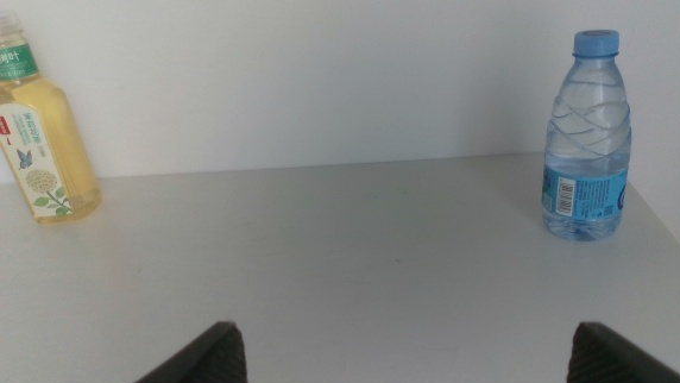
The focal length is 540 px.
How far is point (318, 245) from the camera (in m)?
0.487
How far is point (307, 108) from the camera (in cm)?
61.8
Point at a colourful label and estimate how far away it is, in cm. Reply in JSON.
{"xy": [585, 198], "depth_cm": 41.9}
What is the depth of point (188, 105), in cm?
62.0
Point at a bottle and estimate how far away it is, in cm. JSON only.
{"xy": [587, 150], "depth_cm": 40.8}
